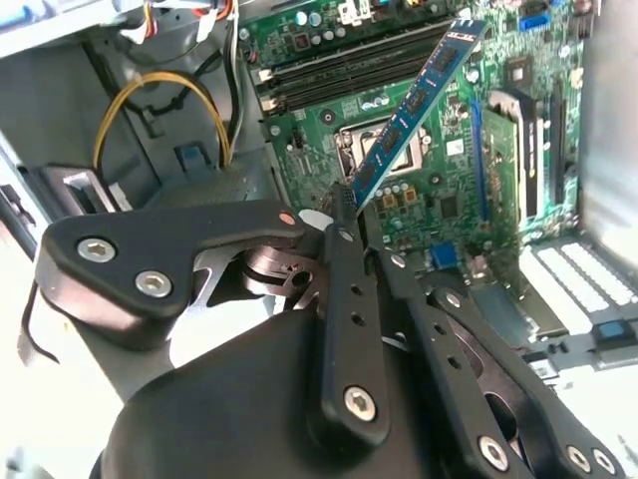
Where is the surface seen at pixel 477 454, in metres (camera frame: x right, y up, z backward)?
(0.026, -0.036, -0.064)

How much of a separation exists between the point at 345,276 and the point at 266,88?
8.87 inches

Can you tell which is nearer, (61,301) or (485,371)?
(61,301)

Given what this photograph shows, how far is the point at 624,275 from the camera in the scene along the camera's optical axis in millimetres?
304

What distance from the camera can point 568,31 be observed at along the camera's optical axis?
0.279 metres

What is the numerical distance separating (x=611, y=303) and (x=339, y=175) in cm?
22.5

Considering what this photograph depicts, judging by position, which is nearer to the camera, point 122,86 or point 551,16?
point 551,16

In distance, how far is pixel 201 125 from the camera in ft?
1.063

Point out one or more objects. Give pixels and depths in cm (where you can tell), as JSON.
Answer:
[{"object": "green motherboard", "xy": [449, 200], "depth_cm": 34.4}, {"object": "CPU socket", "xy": [411, 157]}]

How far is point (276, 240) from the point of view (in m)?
0.110

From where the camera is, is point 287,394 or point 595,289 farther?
point 595,289

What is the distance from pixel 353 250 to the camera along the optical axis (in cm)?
11.6

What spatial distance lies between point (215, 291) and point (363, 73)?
0.778 feet

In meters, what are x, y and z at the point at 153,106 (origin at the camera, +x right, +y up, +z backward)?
(-0.132, 0.104, -0.316)

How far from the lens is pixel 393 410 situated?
7.5cm

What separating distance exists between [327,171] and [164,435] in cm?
29.2

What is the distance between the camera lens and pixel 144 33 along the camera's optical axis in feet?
0.761

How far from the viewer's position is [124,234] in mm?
81
